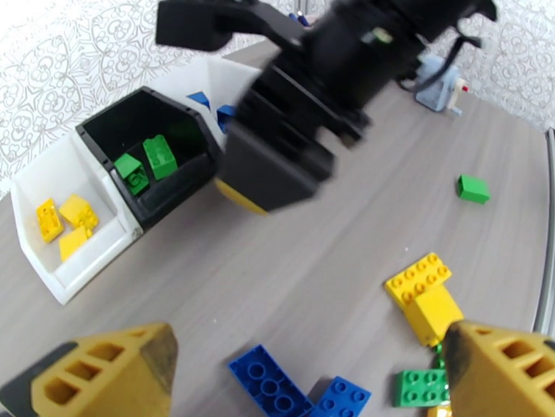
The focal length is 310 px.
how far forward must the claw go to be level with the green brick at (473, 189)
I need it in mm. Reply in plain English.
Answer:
Projected onto the approach axis, the distance from the fingertips to the green brick at (473, 189) comes to 245 mm.
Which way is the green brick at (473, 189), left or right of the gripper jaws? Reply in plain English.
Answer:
The lateral correction needed for the green brick at (473, 189) is to the right.
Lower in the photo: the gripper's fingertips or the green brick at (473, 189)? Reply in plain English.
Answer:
In the photo, the gripper's fingertips appear lower than the green brick at (473, 189).
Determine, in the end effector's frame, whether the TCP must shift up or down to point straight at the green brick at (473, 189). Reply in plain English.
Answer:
For pointing at the green brick at (473, 189), the required vertical shift in the gripper's frame is down.
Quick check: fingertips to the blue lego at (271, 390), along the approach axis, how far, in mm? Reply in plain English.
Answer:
For the fingertips to be even with the blue lego at (271, 390), the arm must advance 44 mm.
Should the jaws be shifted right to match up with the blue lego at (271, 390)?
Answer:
no
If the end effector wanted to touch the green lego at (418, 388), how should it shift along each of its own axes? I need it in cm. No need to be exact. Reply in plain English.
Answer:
Using the gripper's own axes, the move from the fingertips to the green lego at (418, 388) is 8 cm to the right, 13 cm down and 4 cm forward.
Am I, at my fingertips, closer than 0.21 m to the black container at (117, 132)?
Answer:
no
